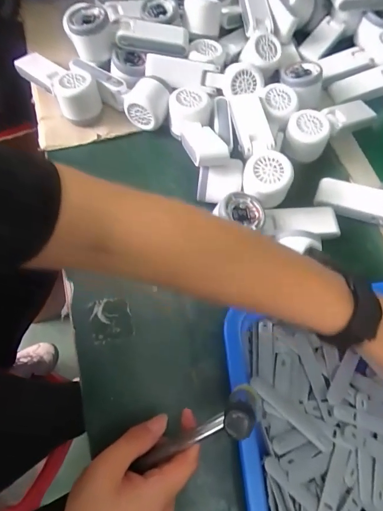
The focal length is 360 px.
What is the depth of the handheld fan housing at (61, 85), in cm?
52.6
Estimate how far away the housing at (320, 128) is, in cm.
51.6
